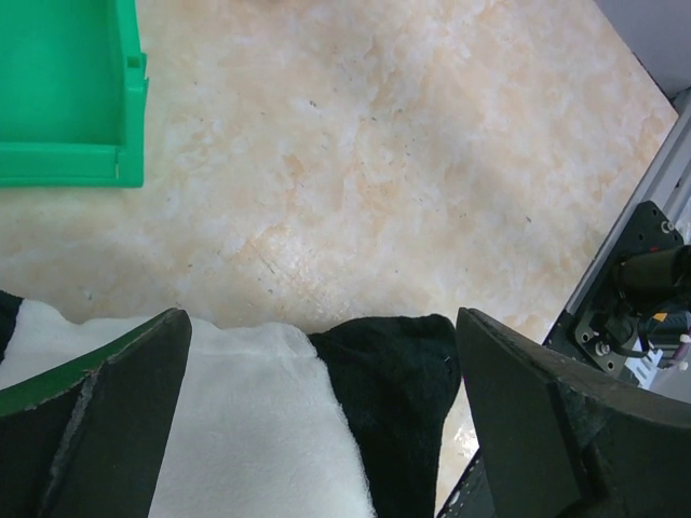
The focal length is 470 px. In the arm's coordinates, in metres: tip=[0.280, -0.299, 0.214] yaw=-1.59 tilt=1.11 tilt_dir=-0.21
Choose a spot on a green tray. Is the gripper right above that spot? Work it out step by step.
Green tray: at (7, 83)
Where the gripper would land: (251, 333)
Error right in the picture ~ -0.150 m
Error up in the picture ~ 0.160 m
Picture right, in the arm's axes = (cos(yaw), sin(yaw)) = (cos(-1.59), sin(-1.59)) = (-0.019, -1.000)
Picture up, in the arm's axes = (-sin(yaw), cos(yaw)) = (1.000, -0.019)
Move = error right * picture right + error up * picture up = -0.150 * (-0.019, -1.000) + 0.160 * (1.000, -0.019) = (0.163, 0.147) m
New position = tip + move = (0.280, -0.299) + (0.163, 0.147) = (0.443, -0.152) m
Distance to move = sqrt(0.163**2 + 0.147**2) = 0.219 m
Lined up (within 0.02 m)? 0.219 >= 0.02, so no
